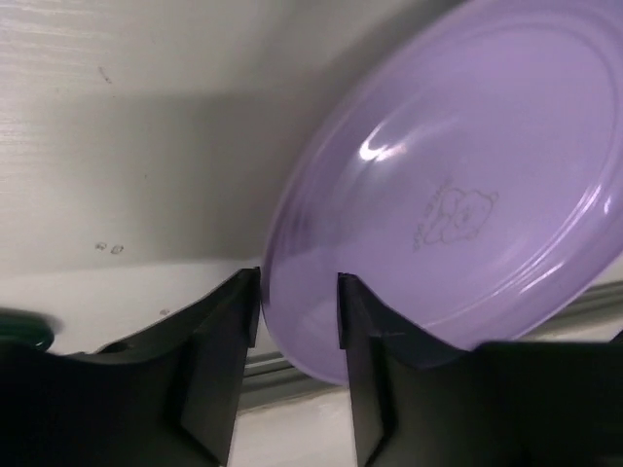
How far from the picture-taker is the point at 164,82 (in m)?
0.10

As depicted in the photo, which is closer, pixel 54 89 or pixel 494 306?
pixel 54 89

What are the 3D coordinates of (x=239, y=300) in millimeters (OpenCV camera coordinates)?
(-22, 19, 118)

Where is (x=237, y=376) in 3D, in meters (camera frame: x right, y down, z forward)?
(-0.022, 0.042, 0.114)

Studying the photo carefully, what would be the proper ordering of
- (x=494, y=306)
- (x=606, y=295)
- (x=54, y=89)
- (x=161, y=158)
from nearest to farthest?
(x=54, y=89)
(x=161, y=158)
(x=494, y=306)
(x=606, y=295)

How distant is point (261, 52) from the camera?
10.6cm

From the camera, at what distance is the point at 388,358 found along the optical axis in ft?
0.22

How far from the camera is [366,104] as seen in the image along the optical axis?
0.403ft

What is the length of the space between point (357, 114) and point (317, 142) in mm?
16

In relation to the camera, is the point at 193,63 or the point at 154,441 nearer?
the point at 154,441

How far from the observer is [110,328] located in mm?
155

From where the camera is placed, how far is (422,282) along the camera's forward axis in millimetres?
194

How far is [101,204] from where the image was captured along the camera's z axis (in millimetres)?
120

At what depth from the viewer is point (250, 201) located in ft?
0.45

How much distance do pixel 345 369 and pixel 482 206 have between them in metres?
0.10

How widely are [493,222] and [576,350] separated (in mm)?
164

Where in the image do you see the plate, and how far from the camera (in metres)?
(467,175), 0.159 metres

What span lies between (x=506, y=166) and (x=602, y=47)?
0.167 ft
